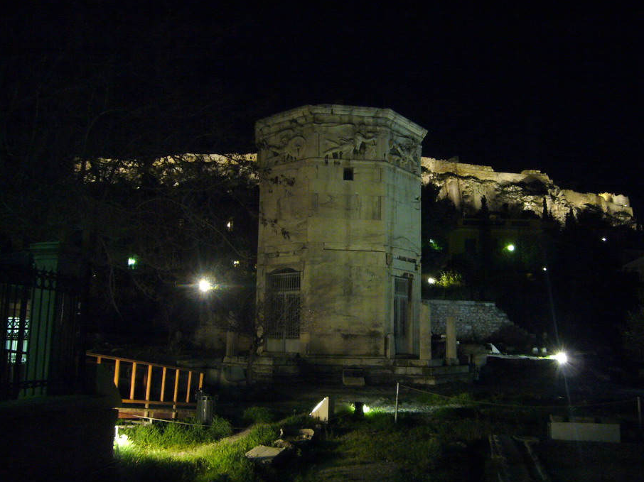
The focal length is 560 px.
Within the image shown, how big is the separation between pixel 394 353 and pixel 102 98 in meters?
13.9

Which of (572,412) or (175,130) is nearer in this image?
(175,130)

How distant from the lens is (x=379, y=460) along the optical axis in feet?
26.6

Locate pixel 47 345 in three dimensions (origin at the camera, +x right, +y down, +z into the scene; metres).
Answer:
(-3.14, 1.20, 6.47)

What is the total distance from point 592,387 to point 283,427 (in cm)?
1572

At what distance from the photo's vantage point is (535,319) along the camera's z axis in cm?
4005

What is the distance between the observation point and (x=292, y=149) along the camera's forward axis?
21161 mm

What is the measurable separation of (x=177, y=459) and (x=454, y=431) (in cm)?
510

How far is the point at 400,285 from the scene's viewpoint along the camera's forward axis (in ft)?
70.8

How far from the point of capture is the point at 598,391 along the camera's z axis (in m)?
18.9

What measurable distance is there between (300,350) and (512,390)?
7.24m

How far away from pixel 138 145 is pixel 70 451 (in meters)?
4.68

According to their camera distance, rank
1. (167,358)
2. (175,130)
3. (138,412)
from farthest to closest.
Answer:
(167,358) > (138,412) > (175,130)

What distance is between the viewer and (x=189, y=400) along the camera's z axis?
13802mm

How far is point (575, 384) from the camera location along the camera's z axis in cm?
2097

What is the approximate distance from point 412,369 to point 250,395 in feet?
20.6

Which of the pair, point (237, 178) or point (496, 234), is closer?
point (237, 178)

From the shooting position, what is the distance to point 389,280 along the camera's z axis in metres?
20.5

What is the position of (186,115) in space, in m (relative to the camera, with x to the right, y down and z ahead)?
(-2.17, -2.02, 9.08)

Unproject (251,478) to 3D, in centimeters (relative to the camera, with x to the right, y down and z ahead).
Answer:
(-86, 289, 675)

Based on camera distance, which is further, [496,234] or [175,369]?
[496,234]

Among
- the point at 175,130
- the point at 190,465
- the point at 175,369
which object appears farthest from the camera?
the point at 175,369

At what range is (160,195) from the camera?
8933 millimetres
